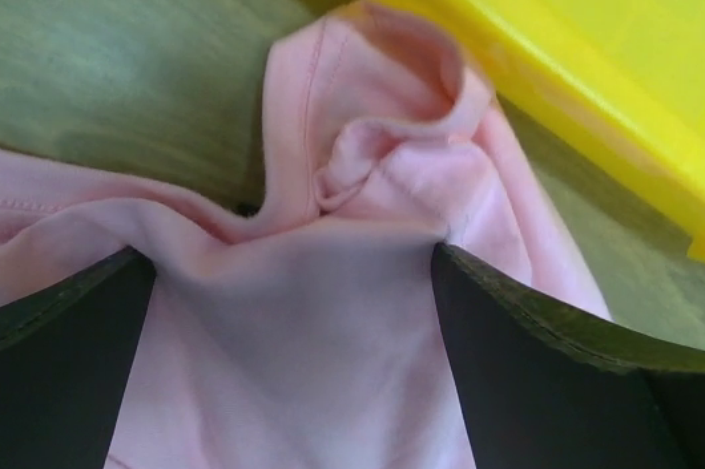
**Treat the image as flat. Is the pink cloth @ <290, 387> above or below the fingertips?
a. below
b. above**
a

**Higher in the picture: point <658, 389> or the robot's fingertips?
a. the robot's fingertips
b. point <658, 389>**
a

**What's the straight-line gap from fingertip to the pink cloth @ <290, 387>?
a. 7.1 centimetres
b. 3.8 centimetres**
b

